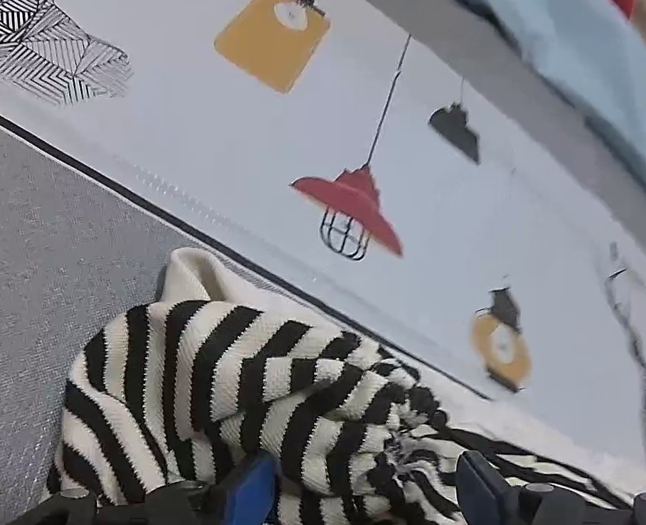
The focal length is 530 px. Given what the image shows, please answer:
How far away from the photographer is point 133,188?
0.792ft

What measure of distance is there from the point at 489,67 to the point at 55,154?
45.8 cm

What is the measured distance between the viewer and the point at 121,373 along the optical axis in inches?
6.77

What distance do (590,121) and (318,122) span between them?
1.566ft

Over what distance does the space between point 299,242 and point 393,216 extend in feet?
0.26

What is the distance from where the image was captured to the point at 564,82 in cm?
60.9

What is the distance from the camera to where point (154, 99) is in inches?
10.64

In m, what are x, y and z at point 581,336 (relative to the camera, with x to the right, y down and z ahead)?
(0.216, 0.058, 0.404)

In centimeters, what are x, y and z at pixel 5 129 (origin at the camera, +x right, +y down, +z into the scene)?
(-15.2, -6.8, 21.6)

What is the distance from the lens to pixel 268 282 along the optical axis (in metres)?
0.26

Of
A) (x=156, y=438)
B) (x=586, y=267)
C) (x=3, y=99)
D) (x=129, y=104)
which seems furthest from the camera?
(x=586, y=267)

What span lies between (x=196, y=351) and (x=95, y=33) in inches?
8.35

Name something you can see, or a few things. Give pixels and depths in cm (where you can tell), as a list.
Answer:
- black-and-white striped garment (242, 378)
- striped deer (29, 22): 24.5 cm
- printed sheet (214, 93): 29.6 cm

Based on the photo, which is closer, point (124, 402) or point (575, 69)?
point (124, 402)

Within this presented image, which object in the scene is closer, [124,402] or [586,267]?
[124,402]

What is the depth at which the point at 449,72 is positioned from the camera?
469 mm

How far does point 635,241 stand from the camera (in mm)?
565

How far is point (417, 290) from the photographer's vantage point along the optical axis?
315 mm
